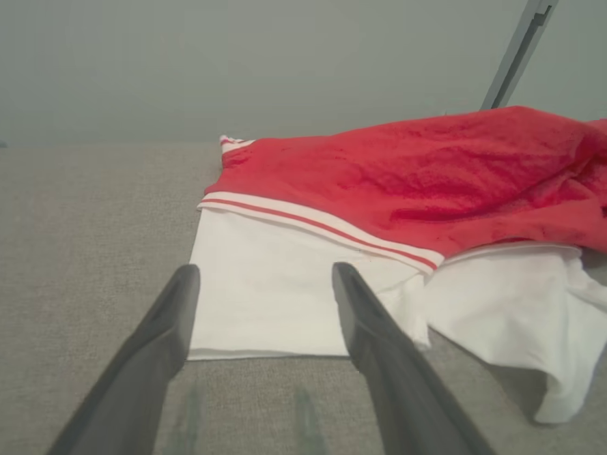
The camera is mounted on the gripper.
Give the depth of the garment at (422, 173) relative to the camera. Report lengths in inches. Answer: 9.3
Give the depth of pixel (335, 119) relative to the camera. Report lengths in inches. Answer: 27.3
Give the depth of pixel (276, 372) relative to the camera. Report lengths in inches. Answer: 5.9
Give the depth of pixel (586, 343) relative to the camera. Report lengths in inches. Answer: 7.3
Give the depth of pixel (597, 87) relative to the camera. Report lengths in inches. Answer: 31.3
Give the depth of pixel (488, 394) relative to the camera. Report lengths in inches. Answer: 6.2
